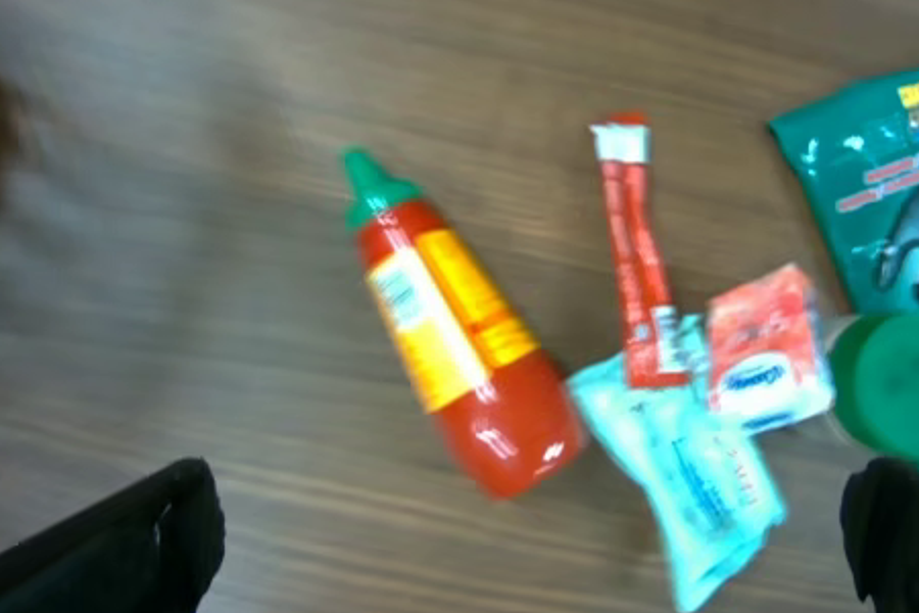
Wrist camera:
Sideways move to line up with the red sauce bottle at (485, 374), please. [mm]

Left 24 millimetres.

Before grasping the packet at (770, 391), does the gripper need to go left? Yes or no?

No.

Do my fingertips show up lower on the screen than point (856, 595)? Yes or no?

No.

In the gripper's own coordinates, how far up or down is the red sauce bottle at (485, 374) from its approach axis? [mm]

Down 101 millimetres.

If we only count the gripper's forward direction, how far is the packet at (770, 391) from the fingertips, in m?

0.172 metres.

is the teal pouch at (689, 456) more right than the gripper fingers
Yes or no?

Yes.

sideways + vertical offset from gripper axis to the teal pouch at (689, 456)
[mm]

Right 74 millimetres, down 159 millimetres.

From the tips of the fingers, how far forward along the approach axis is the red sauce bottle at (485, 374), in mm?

170 millimetres.

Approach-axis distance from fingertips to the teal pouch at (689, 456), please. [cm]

18.2 centimetres.

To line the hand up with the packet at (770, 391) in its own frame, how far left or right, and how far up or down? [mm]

Right 104 millimetres, down 112 millimetres.

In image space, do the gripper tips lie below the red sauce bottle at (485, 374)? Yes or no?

Yes.

